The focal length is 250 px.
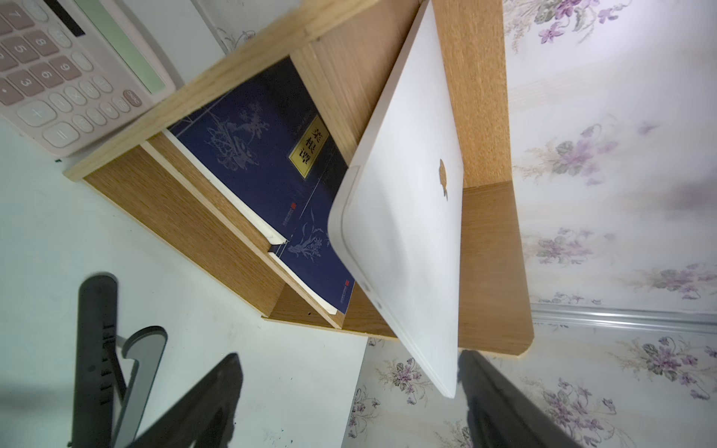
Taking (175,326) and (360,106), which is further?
(175,326)

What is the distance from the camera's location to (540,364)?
635 mm

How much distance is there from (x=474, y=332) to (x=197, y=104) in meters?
0.32

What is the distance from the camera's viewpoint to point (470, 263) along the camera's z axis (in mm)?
335

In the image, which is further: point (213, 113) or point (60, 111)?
point (60, 111)

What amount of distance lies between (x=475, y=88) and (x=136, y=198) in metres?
0.43

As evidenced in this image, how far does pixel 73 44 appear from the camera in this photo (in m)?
0.26

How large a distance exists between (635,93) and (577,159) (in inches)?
4.07

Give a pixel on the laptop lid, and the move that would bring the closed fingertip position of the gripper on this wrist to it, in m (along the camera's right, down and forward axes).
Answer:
(419, 175), offset (0.044, -0.080, 0.077)

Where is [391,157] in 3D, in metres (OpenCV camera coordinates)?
(0.020, -0.031, 0.132)

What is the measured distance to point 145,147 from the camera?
18.5 centimetres

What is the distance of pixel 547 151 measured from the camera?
43.1cm

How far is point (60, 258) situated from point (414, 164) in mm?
355

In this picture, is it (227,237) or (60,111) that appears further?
(227,237)

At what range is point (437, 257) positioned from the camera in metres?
0.20

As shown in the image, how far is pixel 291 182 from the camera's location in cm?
27.6

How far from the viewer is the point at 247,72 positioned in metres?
0.11

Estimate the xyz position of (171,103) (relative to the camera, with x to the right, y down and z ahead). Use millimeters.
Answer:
(-104, -62, 142)
